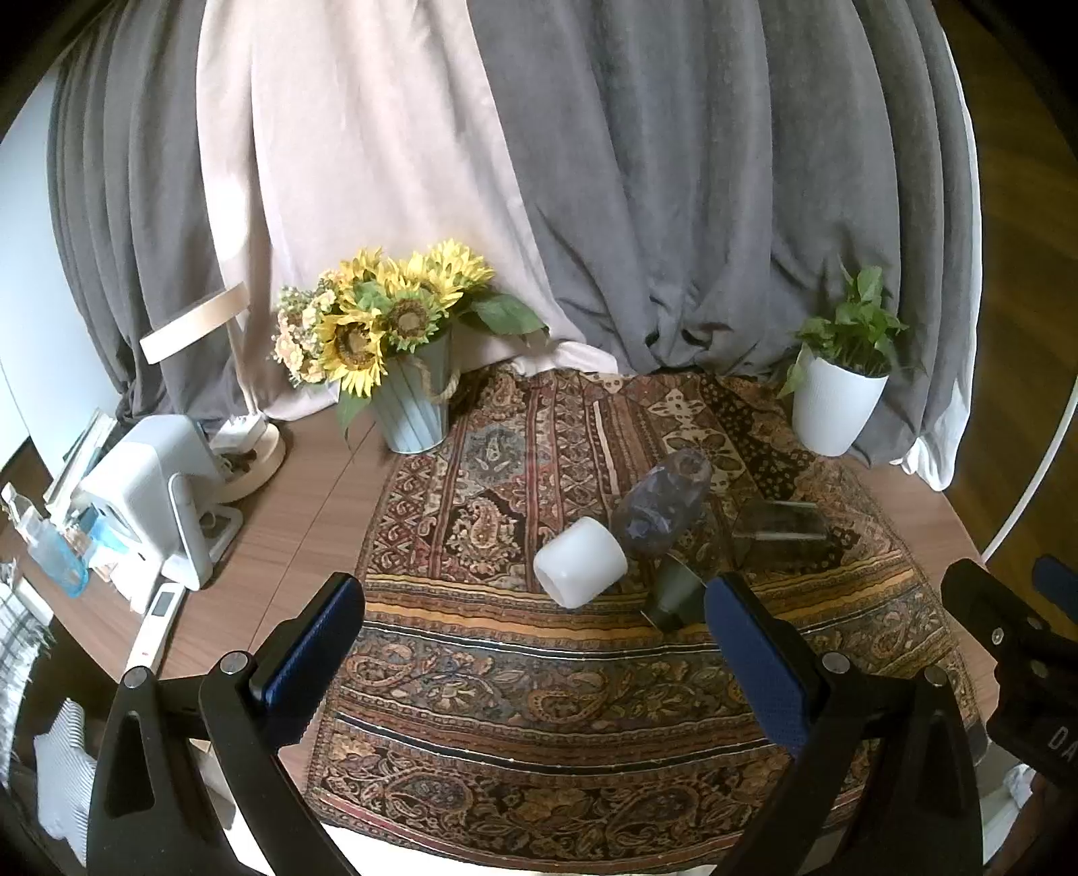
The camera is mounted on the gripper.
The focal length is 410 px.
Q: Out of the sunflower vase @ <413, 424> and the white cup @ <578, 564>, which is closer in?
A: The white cup.
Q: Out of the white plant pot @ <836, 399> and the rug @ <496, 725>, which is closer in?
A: The rug.
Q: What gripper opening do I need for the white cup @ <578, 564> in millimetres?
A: 74 mm.
